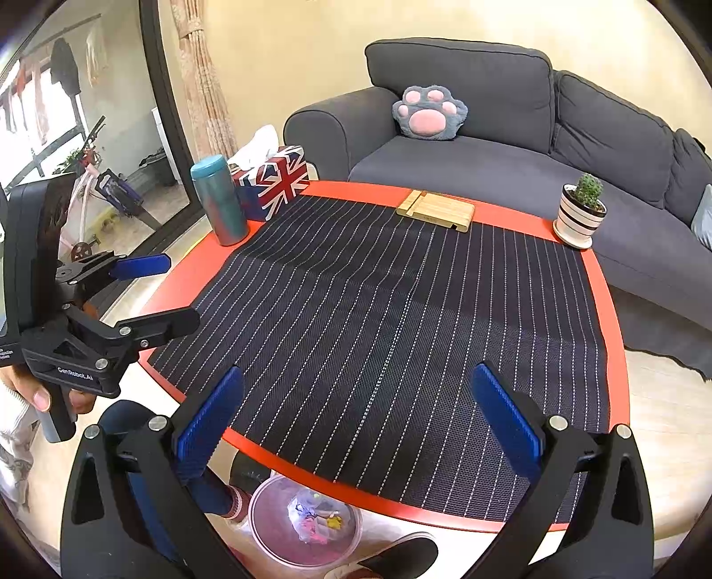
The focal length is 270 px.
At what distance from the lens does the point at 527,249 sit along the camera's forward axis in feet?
1.265

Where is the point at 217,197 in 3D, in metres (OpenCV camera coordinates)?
(-0.228, -0.150, 0.393)

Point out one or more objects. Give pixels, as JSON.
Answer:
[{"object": "pink bin", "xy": [276, 535]}]

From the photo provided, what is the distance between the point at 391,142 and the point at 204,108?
3.228 ft

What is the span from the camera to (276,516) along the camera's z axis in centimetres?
43.9

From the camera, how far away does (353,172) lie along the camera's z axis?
0.752 m

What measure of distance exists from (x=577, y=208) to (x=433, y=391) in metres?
0.381

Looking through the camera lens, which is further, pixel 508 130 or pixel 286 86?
pixel 286 86

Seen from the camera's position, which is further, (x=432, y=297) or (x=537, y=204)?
(x=537, y=204)

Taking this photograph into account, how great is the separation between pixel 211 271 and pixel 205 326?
118mm

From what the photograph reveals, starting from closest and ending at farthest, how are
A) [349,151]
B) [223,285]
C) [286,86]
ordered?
1. [223,285]
2. [349,151]
3. [286,86]

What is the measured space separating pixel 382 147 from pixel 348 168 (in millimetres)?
195

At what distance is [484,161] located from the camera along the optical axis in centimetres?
73.6

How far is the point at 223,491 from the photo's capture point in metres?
0.385

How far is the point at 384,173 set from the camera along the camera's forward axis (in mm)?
708

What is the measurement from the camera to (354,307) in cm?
33.2

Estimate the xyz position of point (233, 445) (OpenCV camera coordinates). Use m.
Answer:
(-0.124, 0.159, 0.225)

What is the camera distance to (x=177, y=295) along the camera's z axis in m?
0.383
